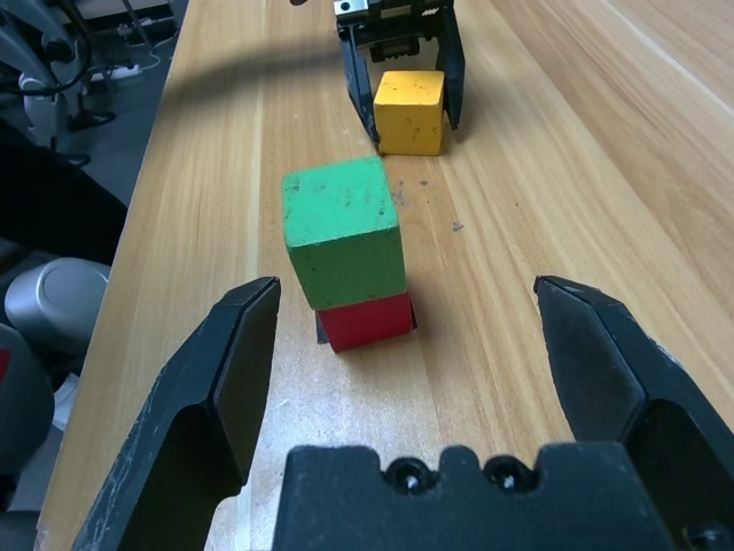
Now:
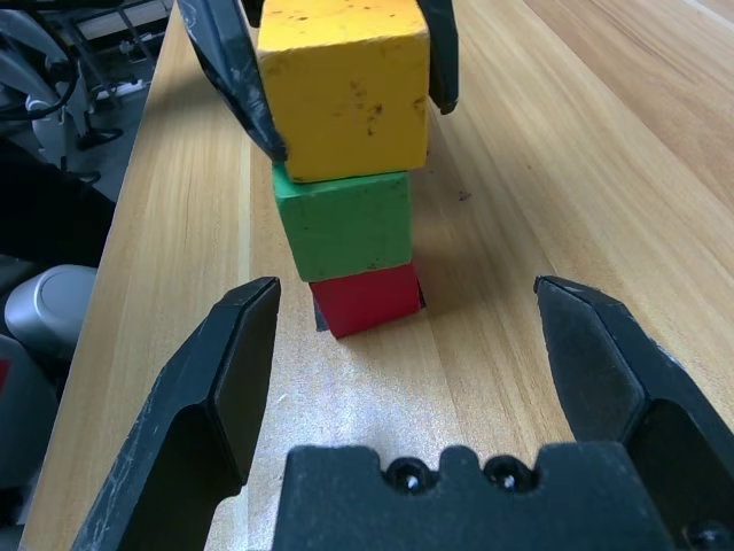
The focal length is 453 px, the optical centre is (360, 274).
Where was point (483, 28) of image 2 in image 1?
[483, 65]
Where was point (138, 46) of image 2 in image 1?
[136, 30]
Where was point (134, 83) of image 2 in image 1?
[130, 67]
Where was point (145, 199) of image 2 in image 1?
[157, 204]
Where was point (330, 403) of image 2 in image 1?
[328, 410]
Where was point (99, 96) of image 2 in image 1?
[93, 78]
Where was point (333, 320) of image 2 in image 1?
[334, 338]
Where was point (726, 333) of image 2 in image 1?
hidden
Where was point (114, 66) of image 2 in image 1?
[109, 48]
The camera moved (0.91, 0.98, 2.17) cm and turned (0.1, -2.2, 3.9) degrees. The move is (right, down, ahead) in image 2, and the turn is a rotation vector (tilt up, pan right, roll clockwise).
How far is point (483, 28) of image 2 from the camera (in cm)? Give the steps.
Same point in image 1: (483, 65)
Lens distortion: small
With the camera's turn undone = (483, 65) rotated by (-0.1, 2.2, -3.9) degrees = (487, 55)
Disparity in y = 55 − 28 = 27 px
Pixels from centre = 55 − 274 = -219 px
Depth = (focal length × move down − pixels from centre × move ahead) ÷ disparity = (453 × 0.98 − (-219) × 2.17) ÷ 27 = (443.94 − (-475.23)) ÷ 27 = 919.17 ÷ 27 = 34.0 cm
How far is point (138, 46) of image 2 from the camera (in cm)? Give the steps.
Same point in image 1: (136, 30)
Lens distortion: small
With the camera's turn undone = (136, 30) rotated by (-0.1, 2.2, -3.9) degrees = (142, 50)
Disparity in x = 142 − 138 = 4 px, too small to triangulate
Estimated depth ≈ 214.1 cm
